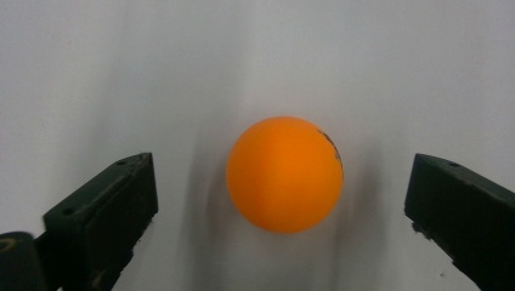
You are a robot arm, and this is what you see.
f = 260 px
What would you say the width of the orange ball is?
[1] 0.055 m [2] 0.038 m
[2] 0.038 m

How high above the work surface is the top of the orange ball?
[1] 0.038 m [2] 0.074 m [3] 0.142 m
[1] 0.038 m

